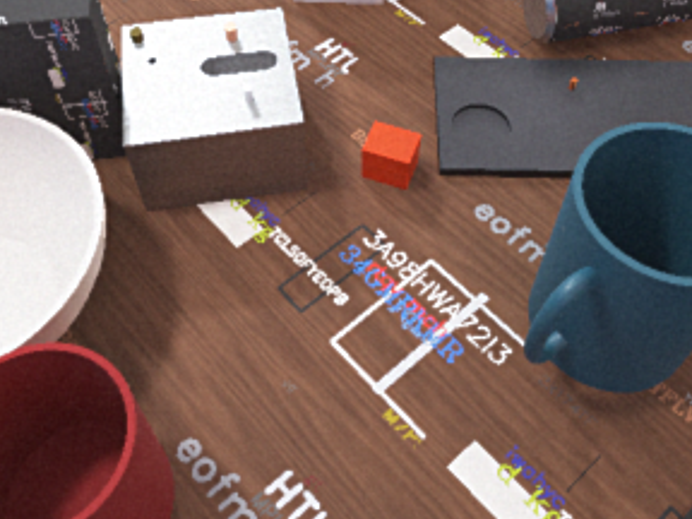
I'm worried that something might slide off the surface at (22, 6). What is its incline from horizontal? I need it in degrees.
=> 0
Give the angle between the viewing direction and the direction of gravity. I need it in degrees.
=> 32
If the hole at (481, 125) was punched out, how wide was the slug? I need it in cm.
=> 4
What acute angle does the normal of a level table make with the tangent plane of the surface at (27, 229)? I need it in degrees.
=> 47
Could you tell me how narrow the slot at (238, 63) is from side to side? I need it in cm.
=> 2
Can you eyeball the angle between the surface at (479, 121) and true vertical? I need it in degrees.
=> 88
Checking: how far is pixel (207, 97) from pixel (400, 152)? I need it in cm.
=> 13
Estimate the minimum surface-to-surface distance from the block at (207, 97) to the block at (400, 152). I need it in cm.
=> 4
